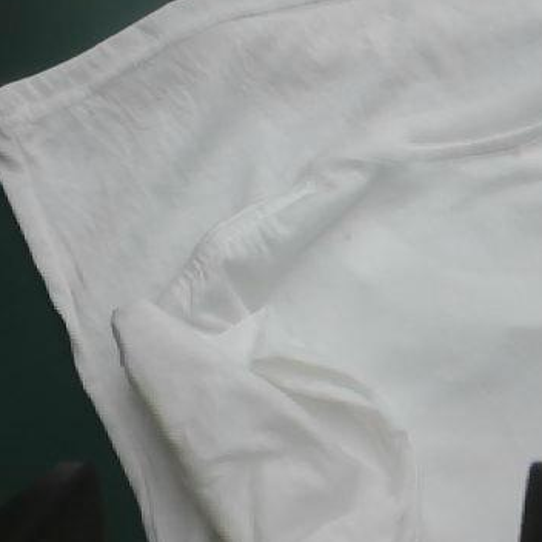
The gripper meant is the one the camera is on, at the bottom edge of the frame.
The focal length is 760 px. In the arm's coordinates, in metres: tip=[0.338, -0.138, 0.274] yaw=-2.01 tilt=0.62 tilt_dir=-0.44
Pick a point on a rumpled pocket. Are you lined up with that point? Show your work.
Rumpled pocket: pixel (288, 495)
Going straight down, the gripper lands at: (318, 517)
Error right in the image ≈ -0.010 m
Error up in the image ≈ 0.007 m
Image right, in the arm's axes = (cos(yaw), sin(yaw)) = (cos(-2.01), sin(-2.01)) = (-0.425, -0.905)
Image up, in the arm's axes = (-sin(yaw), cos(yaw)) = (0.905, -0.425)
Move = error right × image right + error up × image up = -0.010 × (-0.425, -0.905) + 0.007 × (0.905, -0.425) = (0.011, 0.006) m
New position = tip + move = (0.338, -0.138) + (0.011, 0.006) = (0.349, -0.132) m
Distance to move = √(0.011² + 0.006²) = 0.013 m
Lined up (within 0.02 m)? 0.013 < 0.02, so yes
